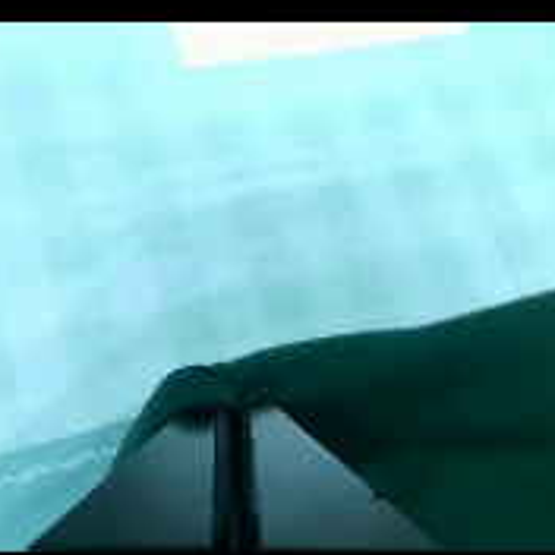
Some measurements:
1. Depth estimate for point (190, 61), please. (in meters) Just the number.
0.679
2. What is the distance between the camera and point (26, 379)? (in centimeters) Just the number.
53.9
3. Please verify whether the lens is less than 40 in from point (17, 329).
Yep
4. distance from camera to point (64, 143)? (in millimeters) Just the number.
619
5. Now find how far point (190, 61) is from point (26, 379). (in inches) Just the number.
12.5
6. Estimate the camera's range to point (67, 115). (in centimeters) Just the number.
62.8
